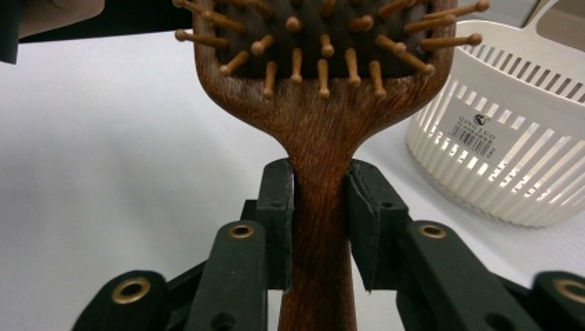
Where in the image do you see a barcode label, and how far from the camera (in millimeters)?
(476,127), 203 millimeters

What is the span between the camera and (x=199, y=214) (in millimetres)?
201

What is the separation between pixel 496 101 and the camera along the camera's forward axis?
0.614 ft

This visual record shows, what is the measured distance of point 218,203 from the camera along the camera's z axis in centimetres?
21.0

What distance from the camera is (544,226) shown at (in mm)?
230

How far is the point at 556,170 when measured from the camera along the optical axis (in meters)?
0.189

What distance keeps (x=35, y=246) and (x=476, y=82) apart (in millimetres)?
287

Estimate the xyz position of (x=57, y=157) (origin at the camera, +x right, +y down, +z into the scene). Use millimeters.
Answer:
(-175, -5, 222)

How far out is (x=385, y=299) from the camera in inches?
6.80

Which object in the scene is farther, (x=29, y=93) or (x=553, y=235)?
(x=29, y=93)

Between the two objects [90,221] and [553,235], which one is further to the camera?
[553,235]

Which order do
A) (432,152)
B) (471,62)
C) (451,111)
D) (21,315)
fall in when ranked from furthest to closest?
(432,152), (451,111), (471,62), (21,315)

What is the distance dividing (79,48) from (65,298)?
0.314 m

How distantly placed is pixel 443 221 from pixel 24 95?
376 mm

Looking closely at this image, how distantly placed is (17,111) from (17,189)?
10.0 cm

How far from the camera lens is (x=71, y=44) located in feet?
1.163

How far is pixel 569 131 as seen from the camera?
171mm

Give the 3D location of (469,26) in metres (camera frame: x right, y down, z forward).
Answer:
(0.154, -0.120, 0.258)
